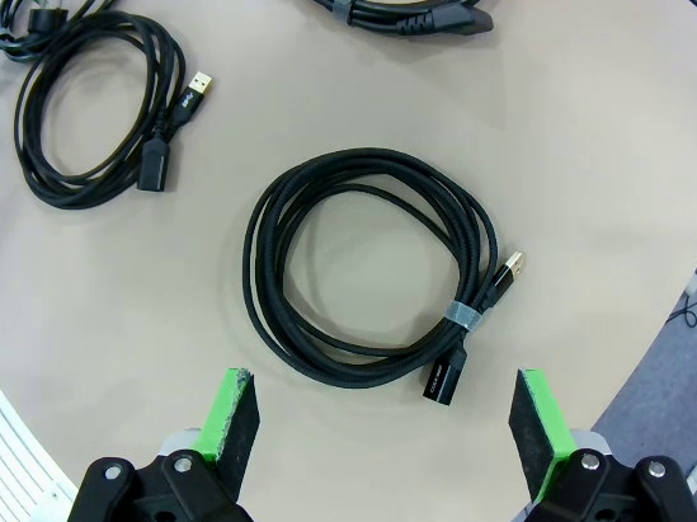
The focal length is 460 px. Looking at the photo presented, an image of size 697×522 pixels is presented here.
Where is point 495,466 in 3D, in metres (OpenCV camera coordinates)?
(0.086, 0.121, 0.241)

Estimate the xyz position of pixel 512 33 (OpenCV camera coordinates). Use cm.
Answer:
(10.7, -15.2, 26.6)

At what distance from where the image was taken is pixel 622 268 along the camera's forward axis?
0.801 feet

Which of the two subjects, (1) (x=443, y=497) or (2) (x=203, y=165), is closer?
(1) (x=443, y=497)

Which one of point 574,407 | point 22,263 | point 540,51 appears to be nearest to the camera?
point 574,407

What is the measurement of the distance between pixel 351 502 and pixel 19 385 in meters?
0.263

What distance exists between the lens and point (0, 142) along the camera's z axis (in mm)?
306

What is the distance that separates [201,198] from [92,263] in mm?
93

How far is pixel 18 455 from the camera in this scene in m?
0.431

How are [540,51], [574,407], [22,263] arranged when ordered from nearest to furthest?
[574,407] < [540,51] < [22,263]

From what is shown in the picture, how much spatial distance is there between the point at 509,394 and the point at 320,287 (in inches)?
4.96

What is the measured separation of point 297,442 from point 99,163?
23.2 centimetres

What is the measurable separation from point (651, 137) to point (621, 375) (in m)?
0.156

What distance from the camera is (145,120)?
0.268 metres

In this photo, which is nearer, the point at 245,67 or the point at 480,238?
the point at 480,238

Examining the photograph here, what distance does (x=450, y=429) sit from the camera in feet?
0.809

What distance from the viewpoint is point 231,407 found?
11.0cm

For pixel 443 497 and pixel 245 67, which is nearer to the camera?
pixel 443 497

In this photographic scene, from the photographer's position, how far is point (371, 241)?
0.262 metres

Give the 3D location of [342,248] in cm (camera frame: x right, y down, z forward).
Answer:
(-0.4, -0.7, 26.4)

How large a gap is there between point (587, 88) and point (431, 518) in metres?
0.289

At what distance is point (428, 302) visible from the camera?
0.837 ft

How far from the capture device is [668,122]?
249mm
